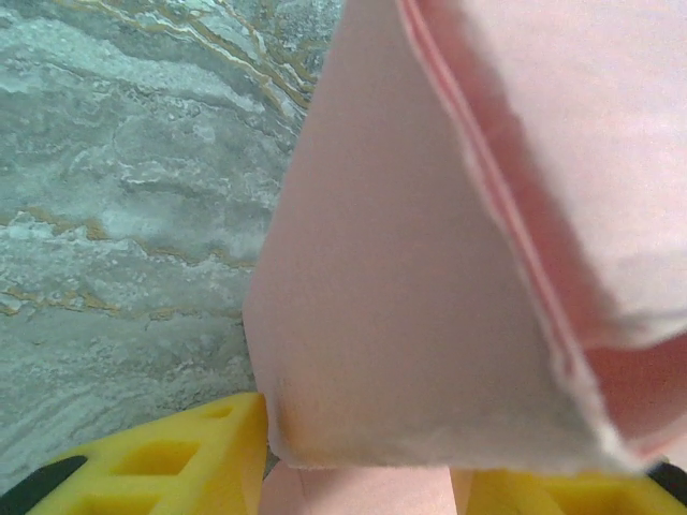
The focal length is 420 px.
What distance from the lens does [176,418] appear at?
77 mm

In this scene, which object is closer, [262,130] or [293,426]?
[293,426]

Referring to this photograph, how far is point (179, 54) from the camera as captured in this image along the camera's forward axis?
0.134 m

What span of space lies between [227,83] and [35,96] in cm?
5.3

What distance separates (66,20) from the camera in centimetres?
12.3

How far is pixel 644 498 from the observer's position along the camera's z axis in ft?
0.176

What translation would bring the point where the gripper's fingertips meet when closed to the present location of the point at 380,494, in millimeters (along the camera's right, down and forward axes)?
(8, 33, 28)

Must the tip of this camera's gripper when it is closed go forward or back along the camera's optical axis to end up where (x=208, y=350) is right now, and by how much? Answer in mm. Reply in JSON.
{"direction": "forward", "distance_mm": 22}

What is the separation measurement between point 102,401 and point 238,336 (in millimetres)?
36

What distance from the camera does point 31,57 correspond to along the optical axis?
117 millimetres

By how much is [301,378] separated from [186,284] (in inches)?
1.96

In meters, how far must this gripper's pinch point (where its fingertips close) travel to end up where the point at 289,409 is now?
0.015

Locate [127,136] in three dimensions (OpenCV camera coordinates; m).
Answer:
(-0.064, -0.035, 0.121)

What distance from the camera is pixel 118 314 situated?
0.109 meters

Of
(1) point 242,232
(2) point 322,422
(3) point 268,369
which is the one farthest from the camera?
(1) point 242,232

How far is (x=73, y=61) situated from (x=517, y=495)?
0.150 meters

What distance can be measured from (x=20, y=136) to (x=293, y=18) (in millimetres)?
97

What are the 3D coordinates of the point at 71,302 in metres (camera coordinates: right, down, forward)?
(-0.070, 0.011, 0.105)

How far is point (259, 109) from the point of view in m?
0.139

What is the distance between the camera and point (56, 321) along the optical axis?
0.103 metres

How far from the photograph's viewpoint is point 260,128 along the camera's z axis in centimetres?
13.8

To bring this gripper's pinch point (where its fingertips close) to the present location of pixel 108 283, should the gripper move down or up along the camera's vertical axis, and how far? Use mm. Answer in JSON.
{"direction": "up", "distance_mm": 28}

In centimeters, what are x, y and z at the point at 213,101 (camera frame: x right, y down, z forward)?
(-4.3, -5.0, 13.4)

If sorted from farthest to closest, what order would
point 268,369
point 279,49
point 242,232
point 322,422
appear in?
point 279,49
point 242,232
point 268,369
point 322,422

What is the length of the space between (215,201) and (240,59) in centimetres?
5.2

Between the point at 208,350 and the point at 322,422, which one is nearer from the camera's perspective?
the point at 322,422
